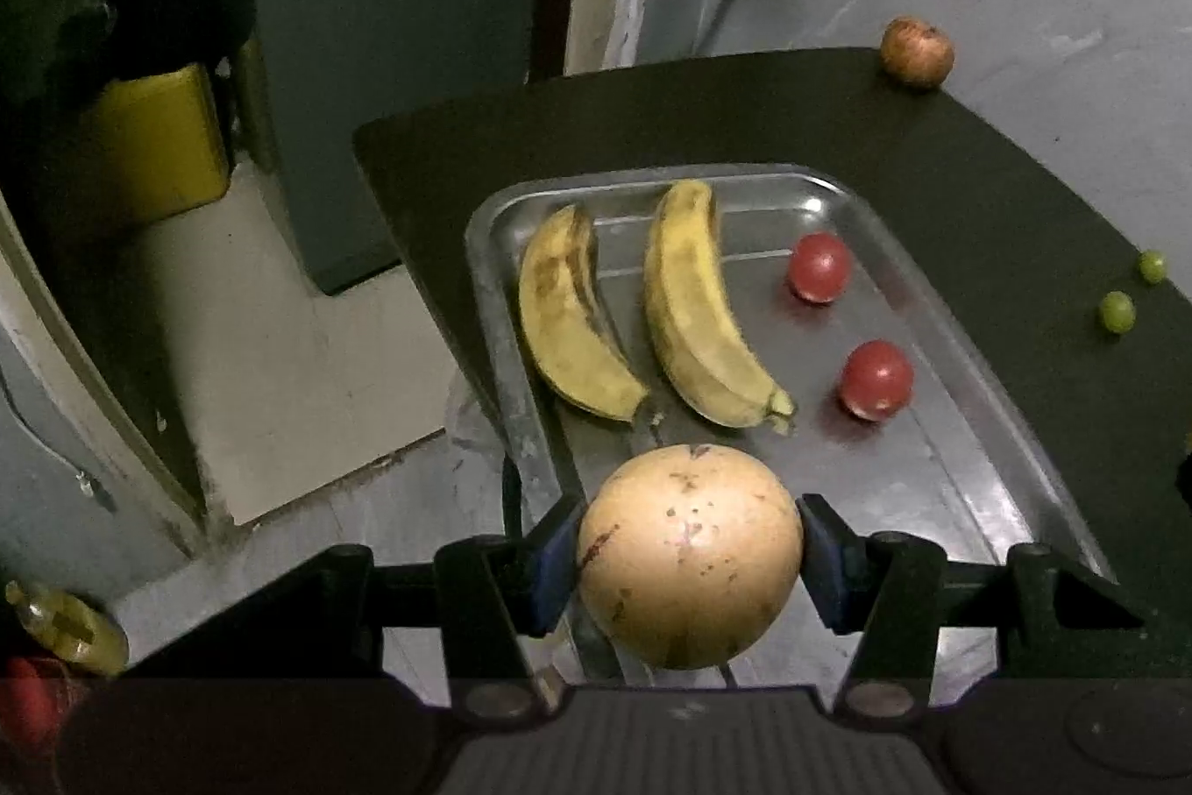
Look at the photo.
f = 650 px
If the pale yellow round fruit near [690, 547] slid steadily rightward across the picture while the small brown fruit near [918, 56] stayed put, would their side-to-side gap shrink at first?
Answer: yes
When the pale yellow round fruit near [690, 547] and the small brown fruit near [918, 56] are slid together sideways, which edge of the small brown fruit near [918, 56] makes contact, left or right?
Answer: left
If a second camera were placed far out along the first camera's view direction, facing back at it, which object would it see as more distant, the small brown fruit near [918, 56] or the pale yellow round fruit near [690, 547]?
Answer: the pale yellow round fruit
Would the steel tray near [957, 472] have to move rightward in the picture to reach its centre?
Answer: no
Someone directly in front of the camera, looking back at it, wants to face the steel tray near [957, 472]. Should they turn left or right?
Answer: left
